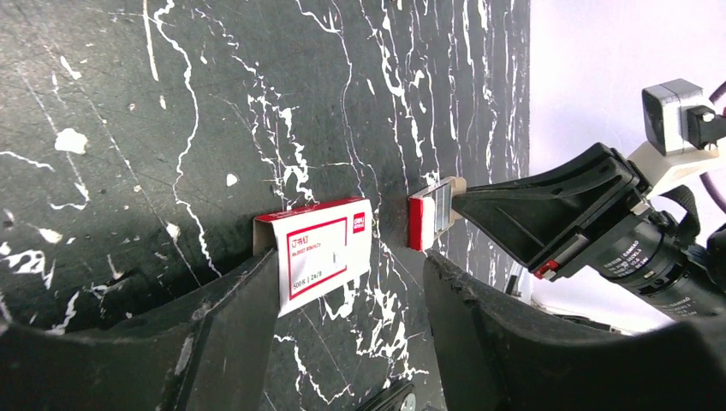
range to the red-and-white box at pixel <318, 233> from gripper tips (centimetres): 1.8
